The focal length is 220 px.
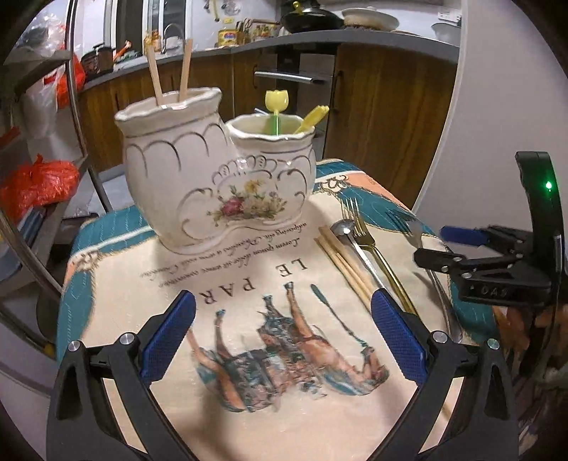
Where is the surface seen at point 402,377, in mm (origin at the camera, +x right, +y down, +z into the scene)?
(87, 105, 114)

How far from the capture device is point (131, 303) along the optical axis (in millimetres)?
145

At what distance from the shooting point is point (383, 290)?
104 mm

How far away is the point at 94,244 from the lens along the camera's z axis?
181mm

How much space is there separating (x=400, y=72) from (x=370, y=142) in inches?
8.91

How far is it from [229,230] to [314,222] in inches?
3.50

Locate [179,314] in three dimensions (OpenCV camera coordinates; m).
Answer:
(-0.049, 0.038, 0.090)

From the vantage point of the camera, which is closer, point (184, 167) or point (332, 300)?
point (184, 167)

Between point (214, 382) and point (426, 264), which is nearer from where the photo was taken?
point (214, 382)

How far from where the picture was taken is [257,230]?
21.6 centimetres

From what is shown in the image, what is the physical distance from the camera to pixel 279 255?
19.6 cm

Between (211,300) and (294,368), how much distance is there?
0.081 metres

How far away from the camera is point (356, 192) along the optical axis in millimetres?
277

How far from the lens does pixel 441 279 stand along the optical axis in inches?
6.92

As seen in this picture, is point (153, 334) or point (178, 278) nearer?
point (153, 334)

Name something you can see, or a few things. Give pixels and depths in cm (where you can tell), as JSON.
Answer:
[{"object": "metal shelf rack", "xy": [77, 124]}, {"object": "silver spoon", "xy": [351, 238], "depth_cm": 21.3}, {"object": "white ceramic two-pot utensil holder", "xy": [213, 167], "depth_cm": 14.3}]

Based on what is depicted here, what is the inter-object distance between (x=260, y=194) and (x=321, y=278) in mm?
87

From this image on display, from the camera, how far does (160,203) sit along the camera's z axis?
5.34 inches
